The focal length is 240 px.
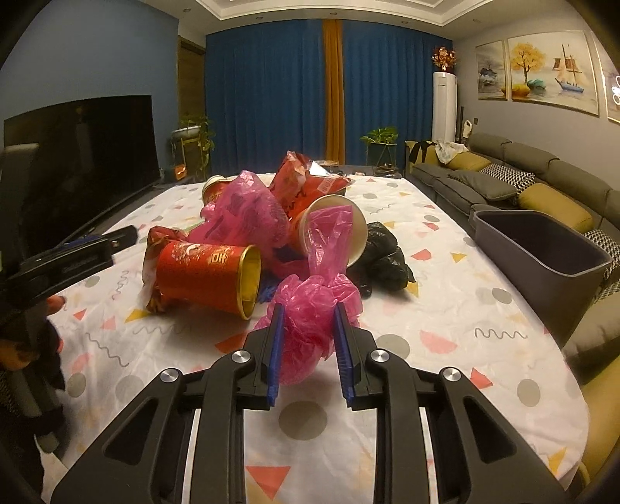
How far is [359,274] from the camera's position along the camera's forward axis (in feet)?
0.798

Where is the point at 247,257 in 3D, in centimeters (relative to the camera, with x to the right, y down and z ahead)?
(-5.2, 0.3, 19.8)

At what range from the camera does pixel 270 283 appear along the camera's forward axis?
0.249 m

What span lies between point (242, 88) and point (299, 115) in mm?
915

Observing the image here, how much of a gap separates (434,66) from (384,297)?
379.0 cm

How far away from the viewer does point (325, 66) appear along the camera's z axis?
2464 millimetres

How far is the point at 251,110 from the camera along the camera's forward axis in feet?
9.228

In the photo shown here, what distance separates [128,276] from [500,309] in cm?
48.1

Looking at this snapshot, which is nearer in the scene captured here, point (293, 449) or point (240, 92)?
point (293, 449)

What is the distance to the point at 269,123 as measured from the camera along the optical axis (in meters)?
2.909

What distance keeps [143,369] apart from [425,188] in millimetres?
2440

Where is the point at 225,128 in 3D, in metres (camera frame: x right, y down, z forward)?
(-1.192, -1.787, 2.931)

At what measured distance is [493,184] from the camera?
140.0cm

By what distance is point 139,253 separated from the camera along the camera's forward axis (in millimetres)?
321

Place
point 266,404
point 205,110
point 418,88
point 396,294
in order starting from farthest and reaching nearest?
1. point 205,110
2. point 418,88
3. point 396,294
4. point 266,404

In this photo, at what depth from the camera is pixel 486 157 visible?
75.12 inches

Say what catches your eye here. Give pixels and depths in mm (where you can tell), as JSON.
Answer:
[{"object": "crumpled pink plastic bag", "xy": [314, 310], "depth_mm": 120}, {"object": "grey bin", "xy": [543, 252]}]
